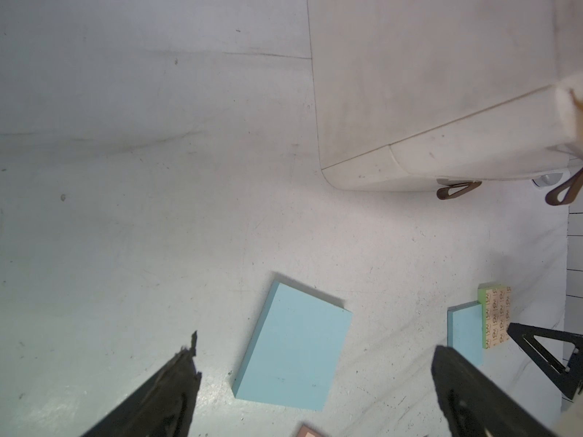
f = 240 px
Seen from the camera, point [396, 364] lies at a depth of 25.4 cm.
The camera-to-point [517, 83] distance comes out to 9.0 cm.
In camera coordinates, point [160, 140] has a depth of 15.8 cm.
